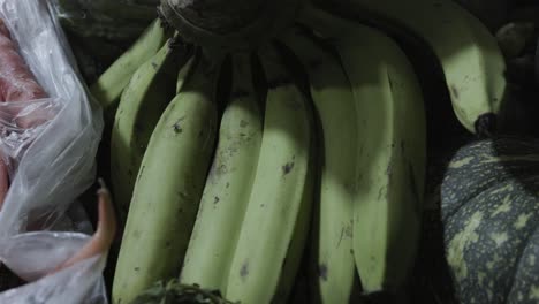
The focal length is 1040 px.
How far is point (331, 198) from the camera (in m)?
0.707
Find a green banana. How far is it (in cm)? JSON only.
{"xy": [382, 150], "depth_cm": 69.5}
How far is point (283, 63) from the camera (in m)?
0.775
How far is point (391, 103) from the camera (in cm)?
71.1
